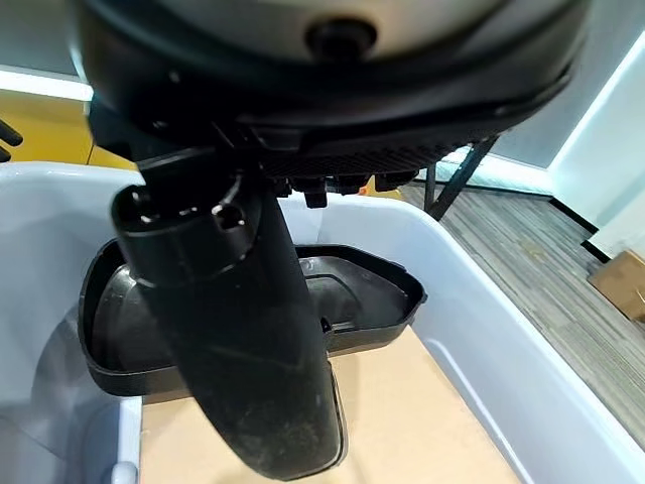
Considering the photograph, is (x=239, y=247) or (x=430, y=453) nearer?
(x=239, y=247)

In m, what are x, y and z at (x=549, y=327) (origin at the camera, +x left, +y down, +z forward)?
(-0.819, 0.279, 1.107)

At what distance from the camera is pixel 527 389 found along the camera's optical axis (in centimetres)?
23.5

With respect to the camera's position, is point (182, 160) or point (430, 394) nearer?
point (182, 160)

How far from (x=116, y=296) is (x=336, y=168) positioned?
25.1 cm

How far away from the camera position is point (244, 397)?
8.3cm

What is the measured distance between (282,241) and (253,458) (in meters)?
0.07

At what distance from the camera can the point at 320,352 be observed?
0.09 meters

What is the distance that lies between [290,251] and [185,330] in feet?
0.10

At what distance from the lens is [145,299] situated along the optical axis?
0.07 meters

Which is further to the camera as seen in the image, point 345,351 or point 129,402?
point 345,351

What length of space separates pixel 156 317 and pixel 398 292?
28.4 cm

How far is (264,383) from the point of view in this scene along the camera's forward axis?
0.271 ft

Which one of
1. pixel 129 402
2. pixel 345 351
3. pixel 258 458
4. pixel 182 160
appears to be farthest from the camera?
pixel 345 351

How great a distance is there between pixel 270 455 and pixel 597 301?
177.3 centimetres

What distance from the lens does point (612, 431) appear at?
18.9 centimetres

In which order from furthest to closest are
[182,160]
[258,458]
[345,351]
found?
[345,351]
[258,458]
[182,160]

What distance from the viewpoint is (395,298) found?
321mm

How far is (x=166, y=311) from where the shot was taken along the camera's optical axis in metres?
0.07

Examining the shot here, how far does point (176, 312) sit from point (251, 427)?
4.3 cm

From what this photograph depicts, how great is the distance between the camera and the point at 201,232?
0.204ft

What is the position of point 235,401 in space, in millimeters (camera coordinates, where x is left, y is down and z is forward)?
(24, 41, 83)

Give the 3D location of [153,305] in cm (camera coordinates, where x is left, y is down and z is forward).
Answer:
(3.8, 1.2, 6.9)
